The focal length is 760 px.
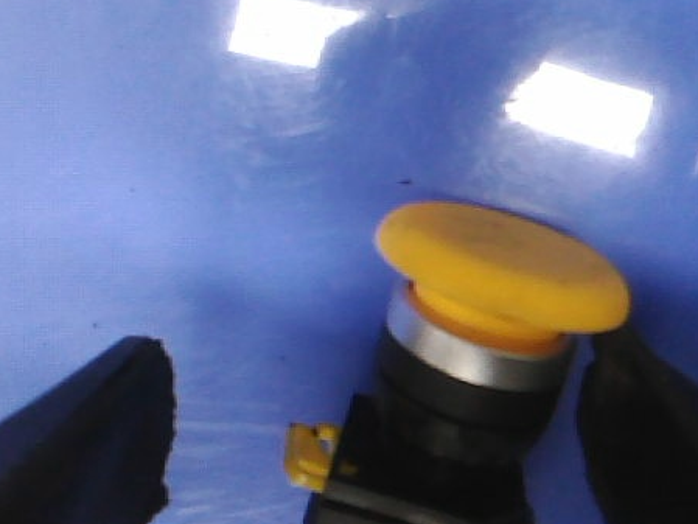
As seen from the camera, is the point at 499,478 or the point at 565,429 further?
the point at 565,429

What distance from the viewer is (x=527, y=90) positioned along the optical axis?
12.7 centimetres

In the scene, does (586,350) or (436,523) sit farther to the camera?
(586,350)

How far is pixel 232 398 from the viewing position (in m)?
0.147

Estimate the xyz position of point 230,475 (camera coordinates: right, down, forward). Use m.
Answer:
(-0.022, 0.041, 0.151)

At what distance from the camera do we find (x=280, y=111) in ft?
0.438

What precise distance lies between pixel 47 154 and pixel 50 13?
0.025 m

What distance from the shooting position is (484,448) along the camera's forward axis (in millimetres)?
113

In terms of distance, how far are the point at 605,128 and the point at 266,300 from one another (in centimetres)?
6.8

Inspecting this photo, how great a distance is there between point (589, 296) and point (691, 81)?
0.142 ft

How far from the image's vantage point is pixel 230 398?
0.147 metres

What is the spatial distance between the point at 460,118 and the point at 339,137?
2.1 centimetres

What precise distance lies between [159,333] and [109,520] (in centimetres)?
4.4

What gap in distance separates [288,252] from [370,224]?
0.63 inches

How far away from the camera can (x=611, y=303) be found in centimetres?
11.3

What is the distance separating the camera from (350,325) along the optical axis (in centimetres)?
14.0

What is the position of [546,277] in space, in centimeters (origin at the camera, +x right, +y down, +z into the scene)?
(2.9, 0.2, 11.2)

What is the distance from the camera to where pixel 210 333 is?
0.144 m

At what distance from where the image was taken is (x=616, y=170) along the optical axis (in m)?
0.129

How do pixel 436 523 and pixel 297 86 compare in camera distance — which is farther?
pixel 297 86

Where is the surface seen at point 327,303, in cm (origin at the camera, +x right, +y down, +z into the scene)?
(-0.4, 0.8, 14.0)
